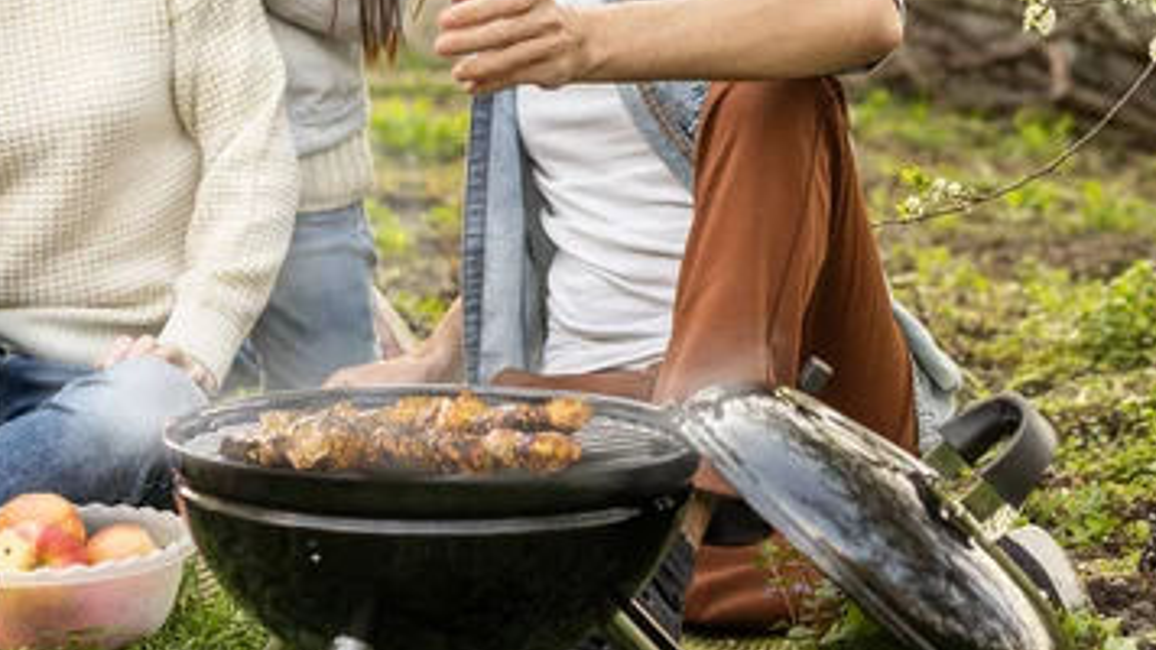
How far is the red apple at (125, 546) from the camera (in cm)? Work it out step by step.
Opposite edges: (85, 555), (156, 542)
Physical size ≈ 9.3 cm
Size in pixels = sqrt((156 - 85)^2 + (555 - 542)^2) = 72 px
Focal length ≈ 2300 px
Distance = focal length * physical size / size in pixels = 2300 * 9.3 / 72 = 297.1 cm
